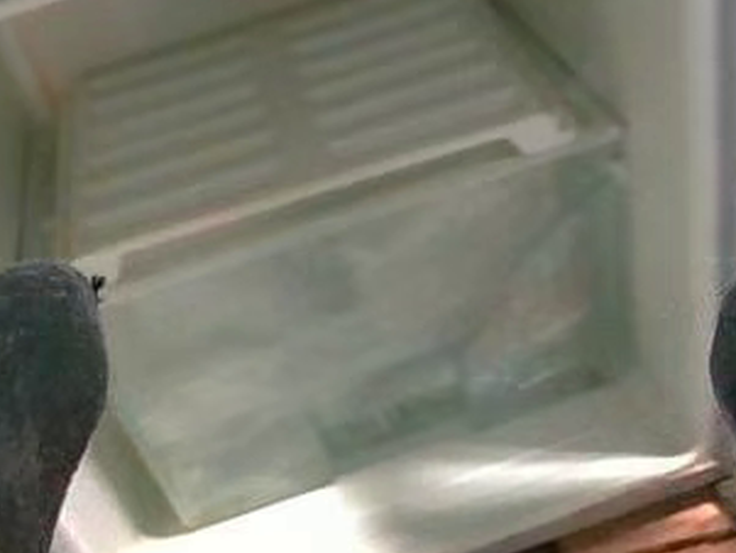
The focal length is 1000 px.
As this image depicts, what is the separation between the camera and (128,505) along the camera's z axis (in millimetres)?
678

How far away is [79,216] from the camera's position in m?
0.613

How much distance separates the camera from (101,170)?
64.8cm

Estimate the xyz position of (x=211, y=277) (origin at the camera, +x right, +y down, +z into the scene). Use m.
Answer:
(-0.093, 0.001, 0.588)

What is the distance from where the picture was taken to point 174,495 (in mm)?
691

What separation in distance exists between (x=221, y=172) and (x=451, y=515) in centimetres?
27.8

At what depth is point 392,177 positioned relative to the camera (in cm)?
58.7

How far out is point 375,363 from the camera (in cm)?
66.6

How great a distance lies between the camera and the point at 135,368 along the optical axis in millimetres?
613

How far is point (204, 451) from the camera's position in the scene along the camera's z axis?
0.675 metres

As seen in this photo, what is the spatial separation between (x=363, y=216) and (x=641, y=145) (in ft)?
0.543

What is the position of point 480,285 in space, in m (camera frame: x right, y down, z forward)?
(0.072, 0.006, 0.645)

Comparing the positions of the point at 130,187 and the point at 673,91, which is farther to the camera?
the point at 130,187

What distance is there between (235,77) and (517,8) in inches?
7.89

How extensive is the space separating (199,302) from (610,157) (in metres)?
0.262

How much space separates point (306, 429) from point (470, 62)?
0.270 m

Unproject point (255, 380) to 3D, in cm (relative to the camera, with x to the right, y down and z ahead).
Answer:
(-7.4, 6.7, 64.7)

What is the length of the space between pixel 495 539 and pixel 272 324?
208 millimetres

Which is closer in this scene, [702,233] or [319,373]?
[702,233]

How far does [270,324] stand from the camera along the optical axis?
0.621m
